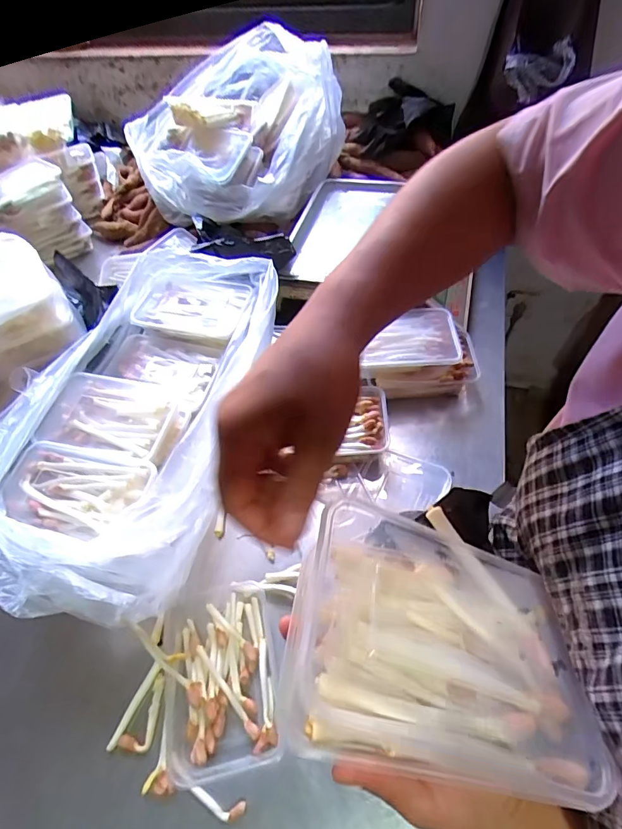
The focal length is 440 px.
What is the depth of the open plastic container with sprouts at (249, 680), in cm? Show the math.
Endpoints: (220, 589), (219, 780)
Real span ~ 19.9 cm
Span in pixels = sqrt((220 - 219)**2 + (780 - 589)**2) = 191 px
Distance = focal length * real span / span in pixels = 440 * 19.9 / 191 = 45.8 cm
